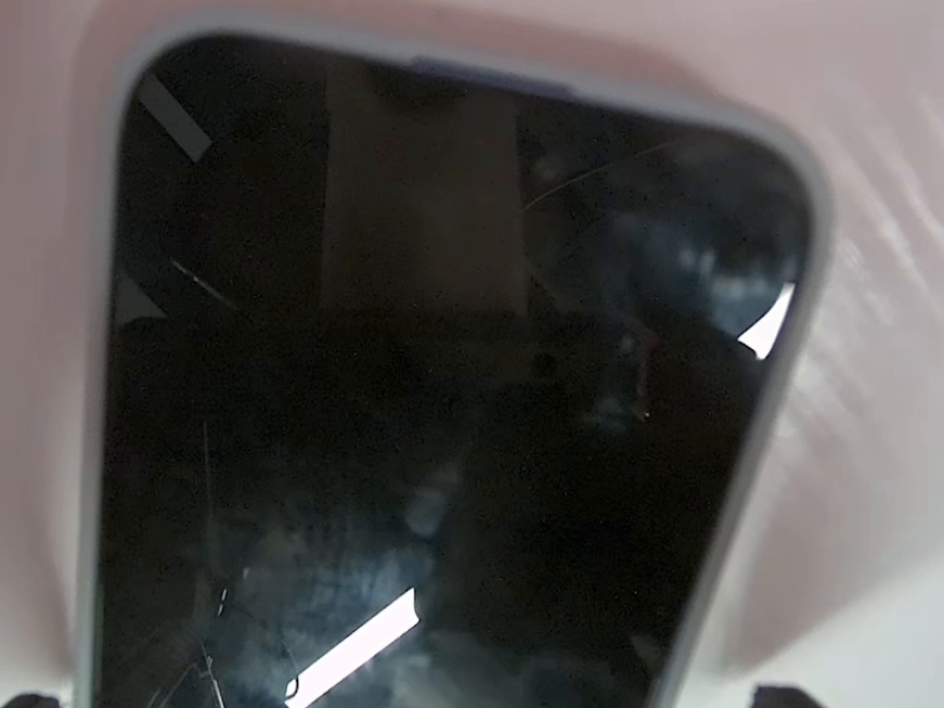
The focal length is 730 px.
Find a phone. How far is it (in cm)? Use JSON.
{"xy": [462, 275], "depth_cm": 7.8}
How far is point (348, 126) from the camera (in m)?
0.07
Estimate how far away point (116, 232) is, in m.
0.08
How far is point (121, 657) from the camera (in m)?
0.09
